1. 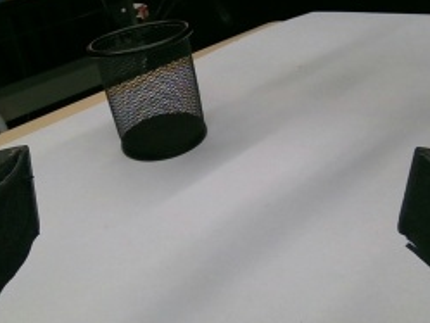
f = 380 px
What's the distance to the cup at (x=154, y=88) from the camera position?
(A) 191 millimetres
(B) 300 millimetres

(B) 300 millimetres

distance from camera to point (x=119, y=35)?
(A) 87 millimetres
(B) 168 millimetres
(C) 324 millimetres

(C) 324 millimetres

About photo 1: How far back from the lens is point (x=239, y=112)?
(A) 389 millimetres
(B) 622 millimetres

(A) 389 millimetres

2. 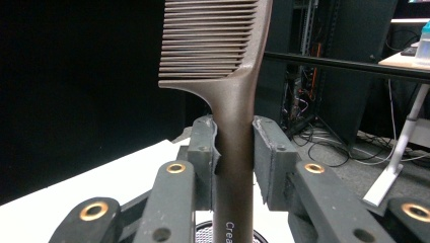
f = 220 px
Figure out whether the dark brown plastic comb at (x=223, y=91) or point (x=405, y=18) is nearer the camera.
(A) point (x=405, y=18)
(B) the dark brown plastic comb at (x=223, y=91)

(B) the dark brown plastic comb at (x=223, y=91)

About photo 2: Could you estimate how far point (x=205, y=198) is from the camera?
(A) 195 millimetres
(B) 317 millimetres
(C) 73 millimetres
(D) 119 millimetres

(C) 73 millimetres

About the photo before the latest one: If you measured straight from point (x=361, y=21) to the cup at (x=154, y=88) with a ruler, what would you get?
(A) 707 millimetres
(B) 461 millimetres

(B) 461 millimetres

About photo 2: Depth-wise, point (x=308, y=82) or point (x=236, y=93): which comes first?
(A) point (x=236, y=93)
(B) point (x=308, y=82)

(A) point (x=236, y=93)

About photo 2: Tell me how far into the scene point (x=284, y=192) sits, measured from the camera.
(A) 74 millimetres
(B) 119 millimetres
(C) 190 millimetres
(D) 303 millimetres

(A) 74 millimetres

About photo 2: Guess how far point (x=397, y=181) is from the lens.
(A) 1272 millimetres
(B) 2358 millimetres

(A) 1272 millimetres

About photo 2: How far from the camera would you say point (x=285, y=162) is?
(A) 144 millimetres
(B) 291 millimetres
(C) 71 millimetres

(C) 71 millimetres

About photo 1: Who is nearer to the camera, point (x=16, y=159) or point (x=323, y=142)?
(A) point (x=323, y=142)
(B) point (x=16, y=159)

(B) point (x=16, y=159)

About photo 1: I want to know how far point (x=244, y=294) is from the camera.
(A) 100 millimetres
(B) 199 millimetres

(B) 199 millimetres

